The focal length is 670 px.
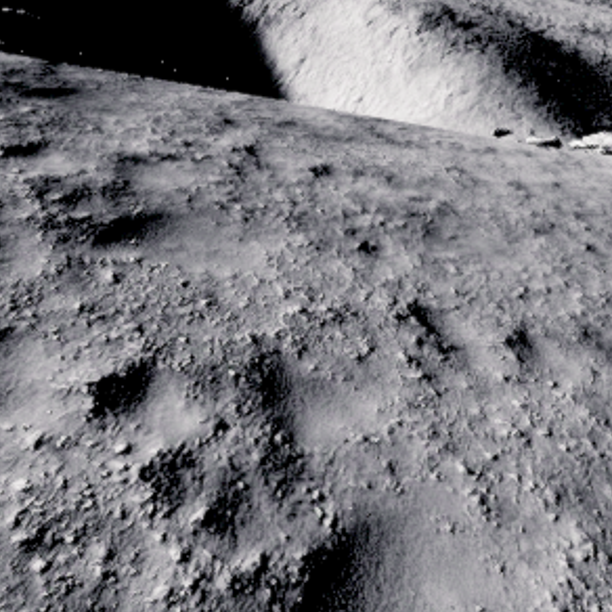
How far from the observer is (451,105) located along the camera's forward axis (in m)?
73.5

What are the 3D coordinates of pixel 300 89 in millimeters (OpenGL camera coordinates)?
(-768, 25482, -78474)

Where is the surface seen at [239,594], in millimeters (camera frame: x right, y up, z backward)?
(-361, -1541, -3592)

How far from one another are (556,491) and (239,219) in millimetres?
4269

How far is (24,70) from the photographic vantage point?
32.6 ft

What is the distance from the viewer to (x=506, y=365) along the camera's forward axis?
21.2 feet

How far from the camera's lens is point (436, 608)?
3.90m

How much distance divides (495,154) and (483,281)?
7.11 meters

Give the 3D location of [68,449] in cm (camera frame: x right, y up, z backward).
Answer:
(-147, -88, -405)

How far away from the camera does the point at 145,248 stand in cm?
638

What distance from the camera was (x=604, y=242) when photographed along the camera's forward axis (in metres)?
10.6

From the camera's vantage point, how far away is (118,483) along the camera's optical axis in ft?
13.0

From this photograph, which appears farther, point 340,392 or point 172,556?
point 340,392

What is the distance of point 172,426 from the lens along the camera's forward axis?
449 centimetres

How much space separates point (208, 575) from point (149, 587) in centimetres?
33

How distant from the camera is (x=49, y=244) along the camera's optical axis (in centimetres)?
595

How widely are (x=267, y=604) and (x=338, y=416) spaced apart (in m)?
1.75

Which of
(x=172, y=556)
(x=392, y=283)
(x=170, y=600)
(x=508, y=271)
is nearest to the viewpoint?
(x=170, y=600)

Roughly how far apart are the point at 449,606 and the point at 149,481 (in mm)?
1899

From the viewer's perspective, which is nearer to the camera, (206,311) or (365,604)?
(365,604)

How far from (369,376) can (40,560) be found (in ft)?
10.0

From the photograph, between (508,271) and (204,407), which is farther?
(508,271)

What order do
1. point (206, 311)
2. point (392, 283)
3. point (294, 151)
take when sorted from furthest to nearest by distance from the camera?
point (294, 151)
point (392, 283)
point (206, 311)
